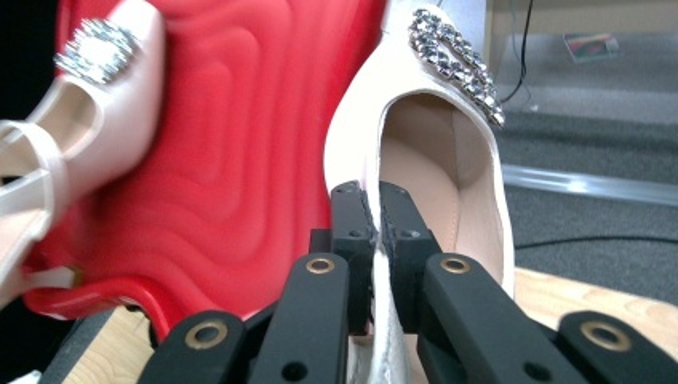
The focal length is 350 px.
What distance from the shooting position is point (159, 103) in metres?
0.236

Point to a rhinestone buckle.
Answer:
[459, 68]

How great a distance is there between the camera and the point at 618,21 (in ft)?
3.669

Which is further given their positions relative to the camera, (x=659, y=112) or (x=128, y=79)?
(x=659, y=112)

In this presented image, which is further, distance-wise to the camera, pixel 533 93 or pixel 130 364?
pixel 533 93

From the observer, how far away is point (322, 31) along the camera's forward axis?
19.8 cm

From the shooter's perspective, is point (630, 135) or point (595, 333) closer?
point (595, 333)

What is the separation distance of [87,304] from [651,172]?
1539mm

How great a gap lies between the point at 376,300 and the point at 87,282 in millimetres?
276

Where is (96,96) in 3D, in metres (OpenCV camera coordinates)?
(-0.145, -0.057, 0.208)

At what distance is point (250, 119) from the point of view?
21.5 centimetres

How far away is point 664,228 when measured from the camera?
3.426ft

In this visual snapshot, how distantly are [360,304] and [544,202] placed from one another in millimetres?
1324

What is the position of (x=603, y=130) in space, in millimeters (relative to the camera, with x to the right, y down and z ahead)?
(1004, -231, 1304)

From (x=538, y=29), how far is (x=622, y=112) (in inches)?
18.89

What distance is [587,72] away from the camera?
4.910ft

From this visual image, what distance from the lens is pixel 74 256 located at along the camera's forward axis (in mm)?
271

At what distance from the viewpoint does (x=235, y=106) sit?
0.220m
